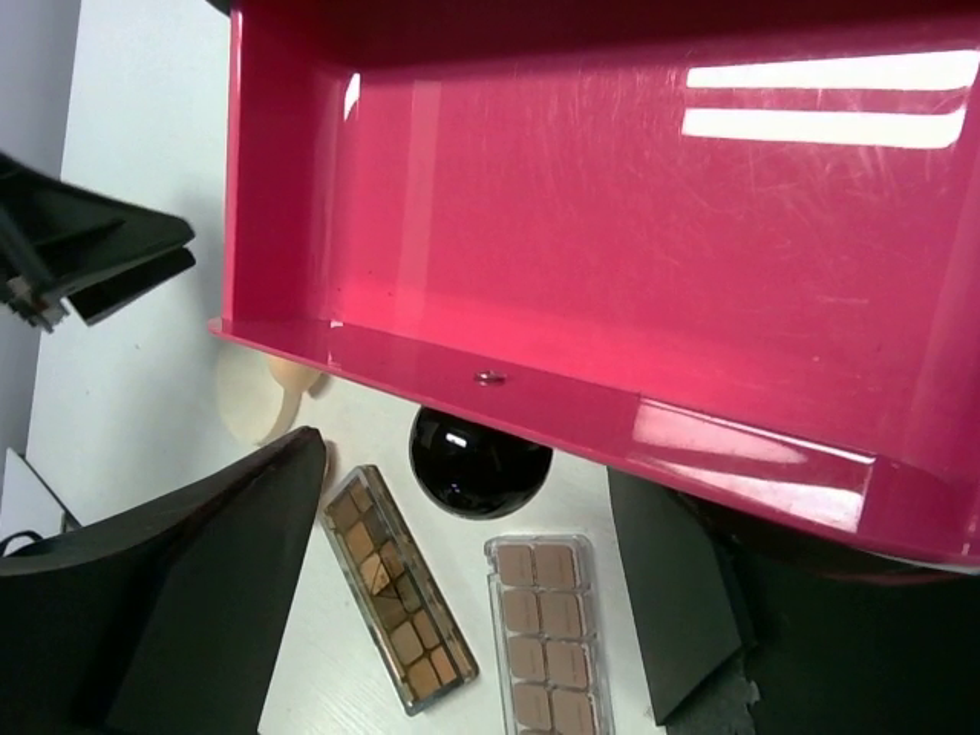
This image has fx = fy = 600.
What depth does the camera see the round black knob at (inches)? -> Its depth is about 5.2 inches.
Can you tell how far the brown palette at pixel [426, 654] is from the camera (inches)? -> 12.5 inches or so.
What size is the brown palette at pixel [426, 654] along its longest edge (inches)? -> About 5.0 inches, I think.
